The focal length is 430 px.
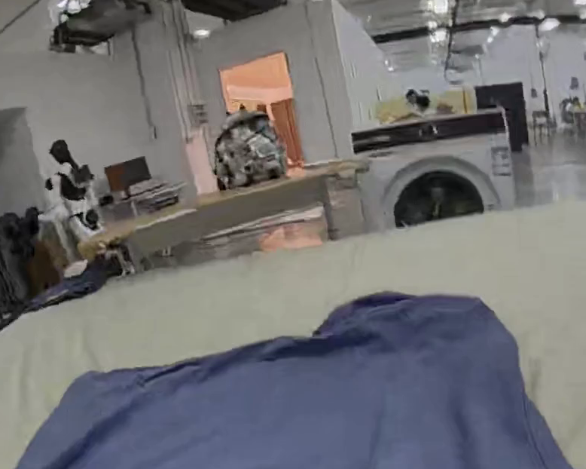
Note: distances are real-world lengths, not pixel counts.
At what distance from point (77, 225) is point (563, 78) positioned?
7.64 metres

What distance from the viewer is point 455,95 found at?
281.57 inches

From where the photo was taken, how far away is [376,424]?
0.38 m

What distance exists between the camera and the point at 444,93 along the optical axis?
7.24 meters

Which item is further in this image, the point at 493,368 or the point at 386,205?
the point at 386,205

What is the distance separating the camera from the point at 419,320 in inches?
19.91

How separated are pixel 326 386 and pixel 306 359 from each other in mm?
73

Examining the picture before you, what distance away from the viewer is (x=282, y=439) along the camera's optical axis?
0.40 m

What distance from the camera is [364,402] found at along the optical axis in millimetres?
422

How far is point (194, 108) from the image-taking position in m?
6.72

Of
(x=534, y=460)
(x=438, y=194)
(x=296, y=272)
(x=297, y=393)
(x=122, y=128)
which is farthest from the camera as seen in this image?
(x=122, y=128)

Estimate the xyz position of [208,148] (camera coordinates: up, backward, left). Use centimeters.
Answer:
(139.8, -689.5, 138.5)

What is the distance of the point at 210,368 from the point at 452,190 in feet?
4.22

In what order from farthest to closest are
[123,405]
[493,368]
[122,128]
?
[122,128], [123,405], [493,368]

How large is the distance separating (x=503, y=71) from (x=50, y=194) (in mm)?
7074

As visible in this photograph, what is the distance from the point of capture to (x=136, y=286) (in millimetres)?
1188

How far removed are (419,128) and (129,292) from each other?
112.4 centimetres

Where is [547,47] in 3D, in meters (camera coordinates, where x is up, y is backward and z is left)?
(3.549, -6.329, -4.241)

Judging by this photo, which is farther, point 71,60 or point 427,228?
point 71,60

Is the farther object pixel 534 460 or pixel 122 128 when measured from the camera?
pixel 122 128

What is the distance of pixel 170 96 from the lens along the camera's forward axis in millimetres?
6362

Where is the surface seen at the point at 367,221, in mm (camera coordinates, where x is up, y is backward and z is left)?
(56, -1696, -292)

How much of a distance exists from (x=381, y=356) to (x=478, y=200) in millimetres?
1252
